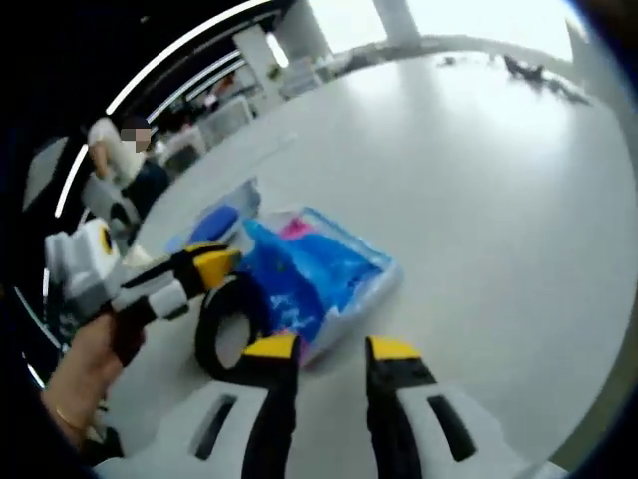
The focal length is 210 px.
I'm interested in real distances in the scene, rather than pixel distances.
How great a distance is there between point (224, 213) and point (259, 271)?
0.167 metres

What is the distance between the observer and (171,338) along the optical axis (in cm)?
19.9

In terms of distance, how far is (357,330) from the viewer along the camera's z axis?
0.136 m

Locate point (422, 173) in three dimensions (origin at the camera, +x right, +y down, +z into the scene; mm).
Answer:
(101, -75, 202)

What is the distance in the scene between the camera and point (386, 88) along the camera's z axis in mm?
445

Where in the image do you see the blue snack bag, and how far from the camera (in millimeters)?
(317,274), 136 millimeters

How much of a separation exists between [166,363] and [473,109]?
60.4 cm

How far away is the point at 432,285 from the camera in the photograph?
0.437ft

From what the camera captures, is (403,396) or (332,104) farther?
(332,104)

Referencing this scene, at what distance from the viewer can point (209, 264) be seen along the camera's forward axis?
0.536ft

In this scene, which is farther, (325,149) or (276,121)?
(276,121)

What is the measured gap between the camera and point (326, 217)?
21.1 cm

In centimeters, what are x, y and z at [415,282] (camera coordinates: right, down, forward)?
(6.2, 2.8, 14.0)

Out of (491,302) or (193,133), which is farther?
(193,133)

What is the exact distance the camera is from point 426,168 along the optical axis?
0.205m

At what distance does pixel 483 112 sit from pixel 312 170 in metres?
0.318

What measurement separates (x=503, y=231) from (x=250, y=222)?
0.710 feet

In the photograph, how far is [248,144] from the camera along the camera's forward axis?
21.26 inches

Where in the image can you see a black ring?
(221, 334)
